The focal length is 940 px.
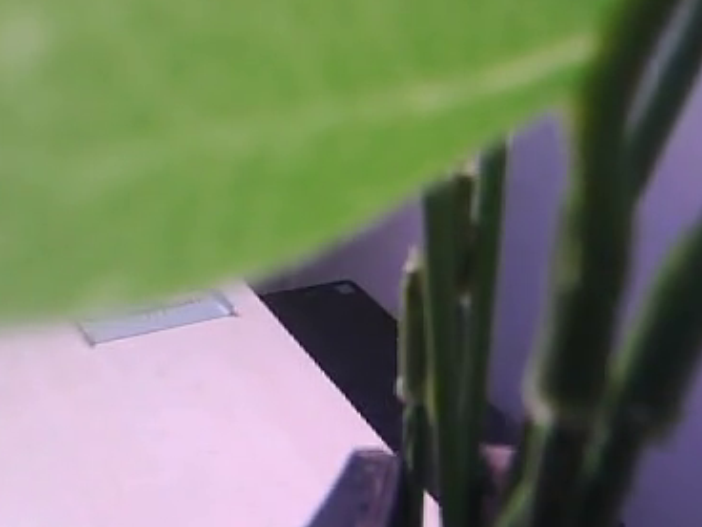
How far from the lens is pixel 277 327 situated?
30.66 inches

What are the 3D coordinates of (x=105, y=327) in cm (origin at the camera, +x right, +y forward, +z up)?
(-18.3, 73.3, -4.8)

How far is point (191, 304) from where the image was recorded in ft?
2.57

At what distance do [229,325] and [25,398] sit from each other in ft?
0.58

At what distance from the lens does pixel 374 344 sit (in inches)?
45.86

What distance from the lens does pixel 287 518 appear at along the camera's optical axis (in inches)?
21.85

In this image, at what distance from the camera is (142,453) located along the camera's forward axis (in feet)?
1.95

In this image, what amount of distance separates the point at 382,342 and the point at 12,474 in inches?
25.74

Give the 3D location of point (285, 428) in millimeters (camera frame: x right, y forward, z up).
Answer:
(-44, 641, -111)

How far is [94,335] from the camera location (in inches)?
28.42

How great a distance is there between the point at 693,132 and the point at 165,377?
0.46 metres

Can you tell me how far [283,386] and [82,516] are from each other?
0.19 m

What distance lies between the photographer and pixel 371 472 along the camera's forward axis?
0.11 m

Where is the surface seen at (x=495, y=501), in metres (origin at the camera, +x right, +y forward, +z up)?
(0.015, 0.098, -0.025)

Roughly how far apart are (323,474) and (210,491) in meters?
0.07

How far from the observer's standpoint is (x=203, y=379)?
68.5cm

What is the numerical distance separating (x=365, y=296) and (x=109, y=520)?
0.78 m

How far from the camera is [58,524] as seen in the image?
528 millimetres
